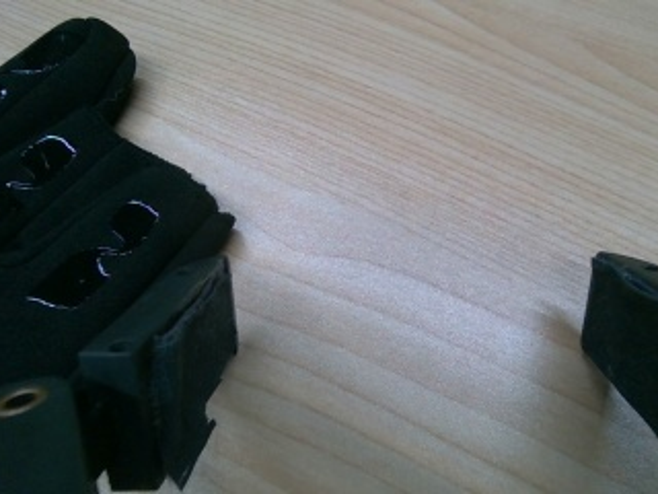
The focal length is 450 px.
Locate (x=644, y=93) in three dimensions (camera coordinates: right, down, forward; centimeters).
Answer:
(10.0, -4.9, 13.2)

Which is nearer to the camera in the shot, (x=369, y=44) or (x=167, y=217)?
(x=167, y=217)

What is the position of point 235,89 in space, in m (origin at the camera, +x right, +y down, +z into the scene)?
(-0.029, -0.050, 0.145)

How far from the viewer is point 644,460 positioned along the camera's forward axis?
0.278ft

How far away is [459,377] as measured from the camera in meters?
0.096

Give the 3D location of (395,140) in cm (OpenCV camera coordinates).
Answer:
(2.0, -3.1, 13.0)

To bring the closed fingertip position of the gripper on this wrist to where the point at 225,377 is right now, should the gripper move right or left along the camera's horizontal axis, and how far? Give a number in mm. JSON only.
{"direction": "left", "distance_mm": 42}

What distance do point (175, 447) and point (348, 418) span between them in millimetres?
40

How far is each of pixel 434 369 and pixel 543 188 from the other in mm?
60

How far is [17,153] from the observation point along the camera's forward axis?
0.118m

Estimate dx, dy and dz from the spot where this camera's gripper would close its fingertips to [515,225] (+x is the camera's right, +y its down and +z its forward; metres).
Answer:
(0.030, -0.012, 0.002)

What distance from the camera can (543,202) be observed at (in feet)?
0.381

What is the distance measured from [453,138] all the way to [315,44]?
6.1 centimetres

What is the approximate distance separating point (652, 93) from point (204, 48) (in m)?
0.148

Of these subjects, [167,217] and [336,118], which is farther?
[336,118]

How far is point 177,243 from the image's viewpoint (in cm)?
10.8

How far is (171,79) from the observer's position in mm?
150

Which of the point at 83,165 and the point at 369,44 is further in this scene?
the point at 369,44

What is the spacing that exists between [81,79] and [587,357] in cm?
15.0

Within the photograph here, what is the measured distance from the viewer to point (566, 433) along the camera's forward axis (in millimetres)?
89

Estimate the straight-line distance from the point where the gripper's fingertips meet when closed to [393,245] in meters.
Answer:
0.007

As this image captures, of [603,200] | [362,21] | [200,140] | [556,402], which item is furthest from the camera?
[362,21]

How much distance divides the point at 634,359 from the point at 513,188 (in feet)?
0.195

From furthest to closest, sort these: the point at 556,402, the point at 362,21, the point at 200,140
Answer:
the point at 362,21, the point at 200,140, the point at 556,402

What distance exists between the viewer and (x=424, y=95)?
0.138 metres

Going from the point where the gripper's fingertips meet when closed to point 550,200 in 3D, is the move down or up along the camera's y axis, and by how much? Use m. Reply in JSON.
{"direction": "up", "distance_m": 0.019}

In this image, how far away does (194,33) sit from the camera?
16.0 centimetres
